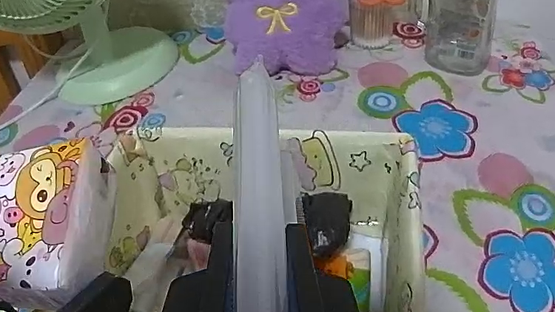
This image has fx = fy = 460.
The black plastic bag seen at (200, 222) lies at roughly 300 mm from the camera.
